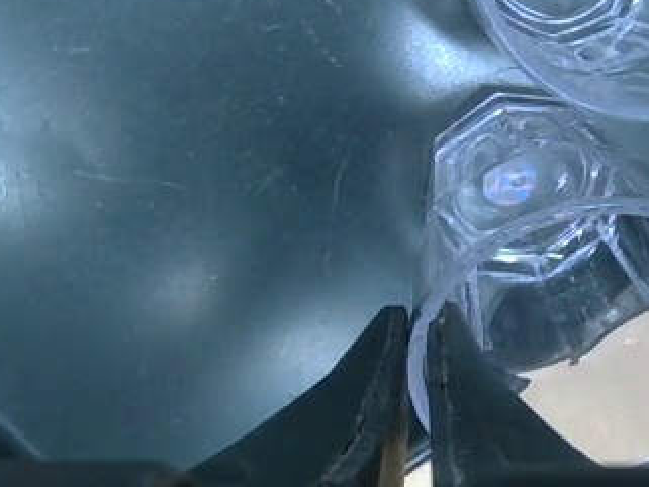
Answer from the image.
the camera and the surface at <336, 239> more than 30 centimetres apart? No
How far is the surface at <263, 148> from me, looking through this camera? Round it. 20 centimetres
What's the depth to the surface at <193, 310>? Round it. 21 centimetres
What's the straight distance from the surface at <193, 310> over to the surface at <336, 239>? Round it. 4 centimetres
